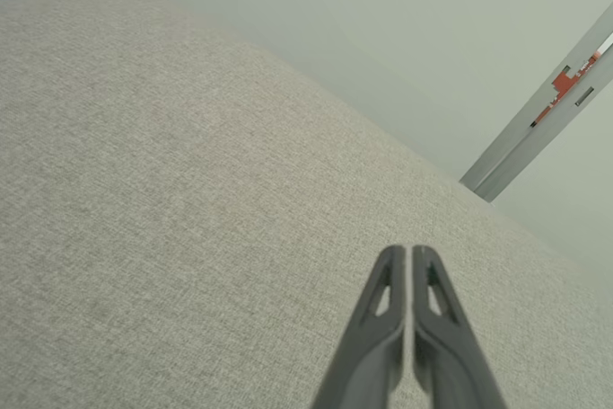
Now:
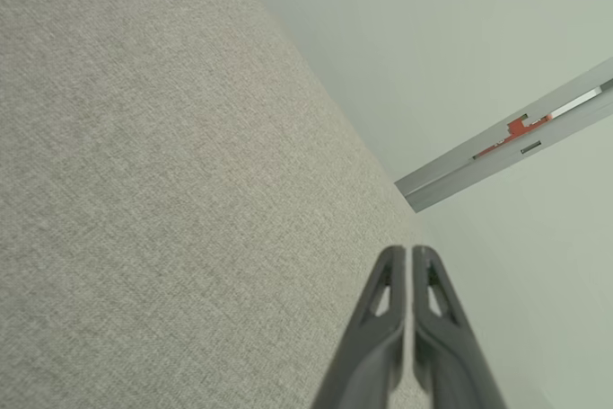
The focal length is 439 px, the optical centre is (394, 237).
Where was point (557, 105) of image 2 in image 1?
[601, 39]
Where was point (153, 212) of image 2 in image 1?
[233, 263]
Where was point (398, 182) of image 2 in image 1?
[465, 175]
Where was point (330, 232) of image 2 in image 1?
[397, 238]
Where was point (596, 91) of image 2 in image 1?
out of view
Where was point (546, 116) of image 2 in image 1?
[592, 56]
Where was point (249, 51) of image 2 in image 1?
[279, 104]
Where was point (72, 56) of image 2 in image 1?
[135, 157]
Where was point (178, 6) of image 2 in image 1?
[209, 89]
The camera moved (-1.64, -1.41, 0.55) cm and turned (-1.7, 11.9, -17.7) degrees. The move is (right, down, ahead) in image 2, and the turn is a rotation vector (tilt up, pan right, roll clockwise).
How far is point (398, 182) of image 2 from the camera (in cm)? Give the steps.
Match in image 1: (465, 175)
Lens distortion: small
Corrected for the turn = (465, 175) rotated by (1.7, -11.9, 17.7) degrees = (392, 173)
Shift in y = 173 - 182 = -9 px, too small to triangulate
Depth by eye ≈ 80.6 cm
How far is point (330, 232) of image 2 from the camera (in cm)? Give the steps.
Match in image 1: (397, 238)
Lens distortion: small
Corrected for the turn = (397, 238) rotated by (1.7, -11.9, 17.7) degrees = (308, 212)
Shift in x = 308 - 330 = -22 px
Pixels from centre = 308 - 394 = -86 px
Depth = (focal length * move right - pixels from centre * move ahead) / shift = (439 * (-1.64) - (-86) * 0.55) / (-22) = (-719.96 - (-47.3)) / (-22) = -672.66 / (-22) = 30.6 cm
